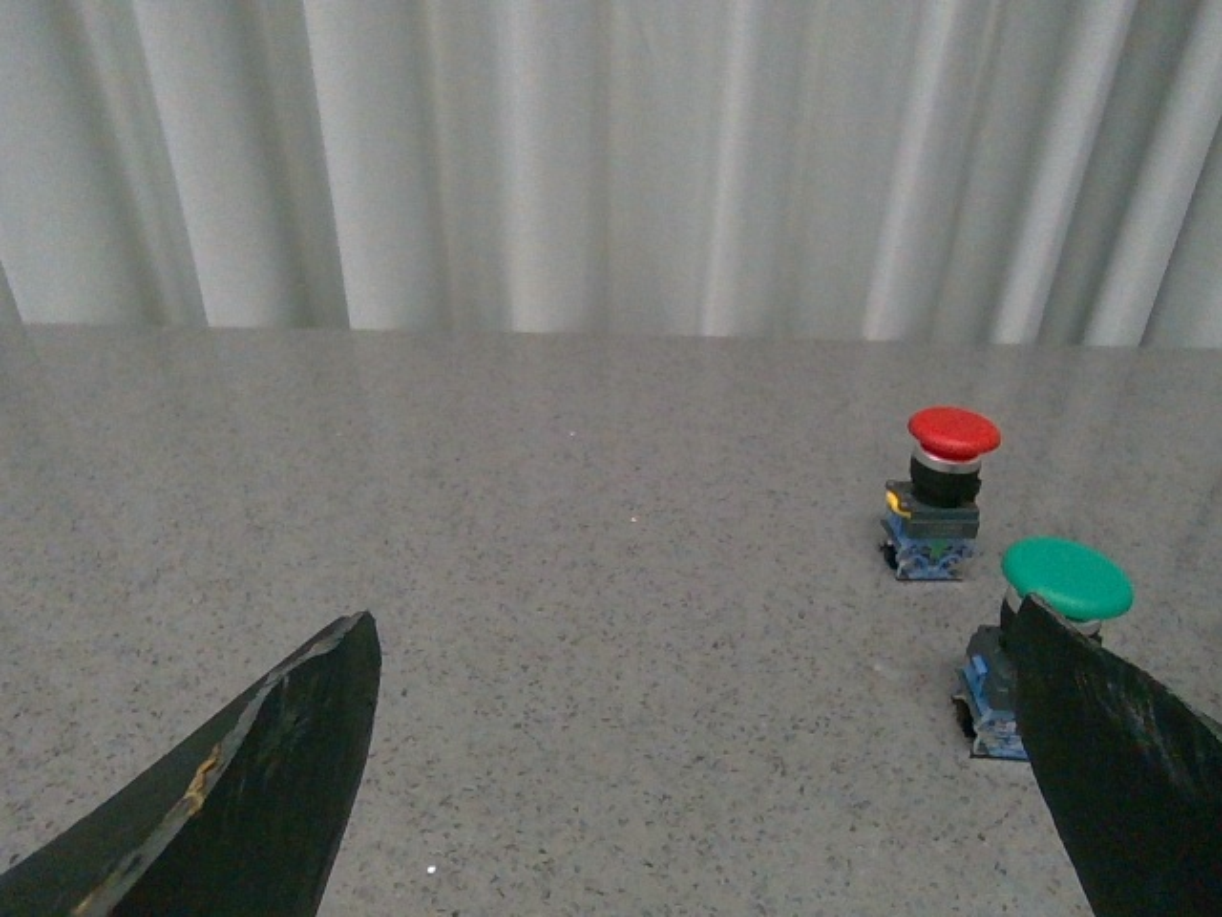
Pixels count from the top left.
[request] Which side edge of the image, left or right, would the green button located at 1062,572 reach if pushed sideways along the longest route out?
[reply] left
[request] If the image were displayed upside down on a monitor, which of the red button located at 951,434 or the green button located at 1062,572 would a viewer see further down the screen?
[reply] the red button
[request] If objects were handed over in order from the top of the image to the bottom, which of the red button located at 951,434 or the green button located at 1062,572 would be handed over first?
[reply] the red button
